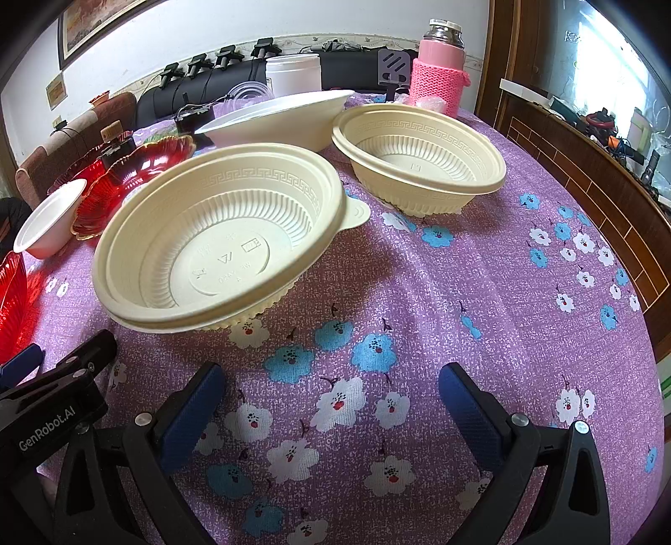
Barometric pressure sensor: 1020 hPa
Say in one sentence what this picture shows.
A robot gripper is held open over a table with a purple floral tablecloth, where cream and white basins, red dishes and other household items are set out.
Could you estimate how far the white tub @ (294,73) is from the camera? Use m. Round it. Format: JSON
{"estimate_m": 0.25}
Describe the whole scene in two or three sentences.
A table covered with a flowered cloth fills most of the view, with pale plastic basins, shiny red dishes and a pink bottle on it. Dark gripper fingers reach in from the bottom of the picture. Behind the table are a white wall with framed pictures, some dark equipment, and a wooden surface by a bright window on the right.
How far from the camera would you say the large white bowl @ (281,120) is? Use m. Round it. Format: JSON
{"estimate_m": 0.15}
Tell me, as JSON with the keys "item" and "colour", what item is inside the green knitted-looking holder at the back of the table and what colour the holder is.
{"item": "a bottle or flask with a shiny top", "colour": "pink, not green"}
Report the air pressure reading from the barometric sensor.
1020 hPa
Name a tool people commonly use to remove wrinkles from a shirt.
A clothes iron
